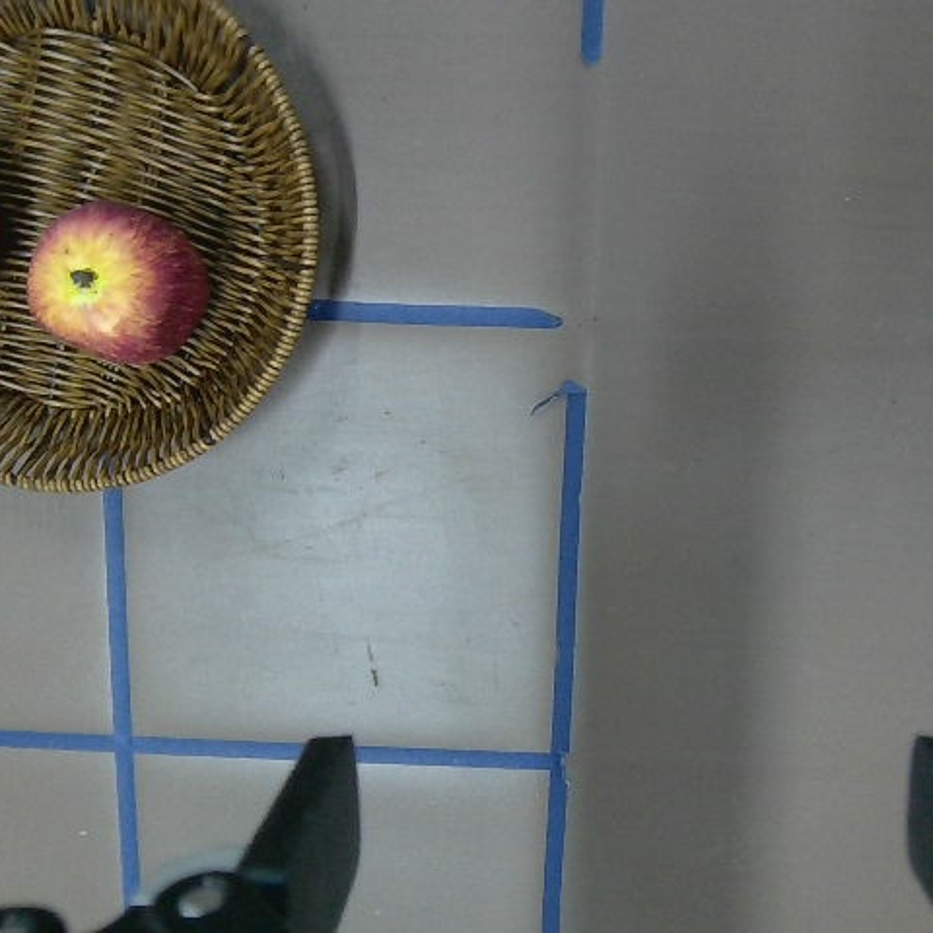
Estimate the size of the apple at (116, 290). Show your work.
Actual span: about 6.5 cm
Edges: (95, 354), (143, 210)
Span in the image = sqrt((143 - 95)^2 + (354 - 210)^2) = 152 px
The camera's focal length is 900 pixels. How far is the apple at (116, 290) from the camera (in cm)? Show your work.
Depth = focal length * actual span / span in the image = 900 * 6.5 / 152 = 38.5 cm
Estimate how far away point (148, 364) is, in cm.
40.9
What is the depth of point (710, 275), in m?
0.441
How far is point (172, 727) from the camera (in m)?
0.483
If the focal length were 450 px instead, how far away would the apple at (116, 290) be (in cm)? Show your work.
Depth = focal length * actual span / span in the image = 450 * 6.5 / 152 = 19.2 cm
